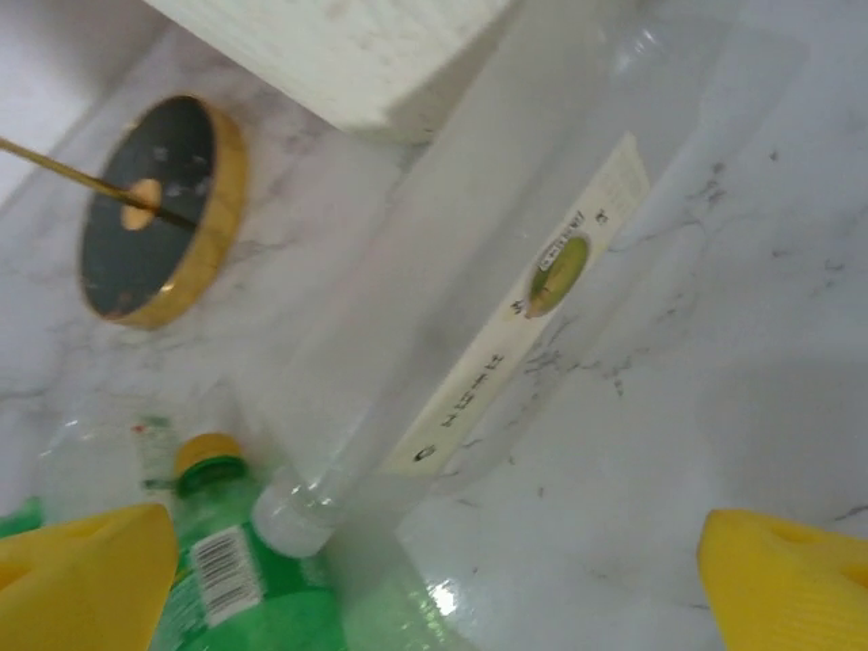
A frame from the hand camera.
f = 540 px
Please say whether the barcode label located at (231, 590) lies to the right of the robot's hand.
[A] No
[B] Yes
A
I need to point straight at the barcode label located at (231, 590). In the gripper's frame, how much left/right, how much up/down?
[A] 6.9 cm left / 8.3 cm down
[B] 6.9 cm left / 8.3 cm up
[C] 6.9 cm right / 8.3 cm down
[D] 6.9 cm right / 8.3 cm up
A
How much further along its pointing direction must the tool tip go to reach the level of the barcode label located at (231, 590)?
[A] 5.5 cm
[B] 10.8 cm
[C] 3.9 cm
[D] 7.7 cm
A
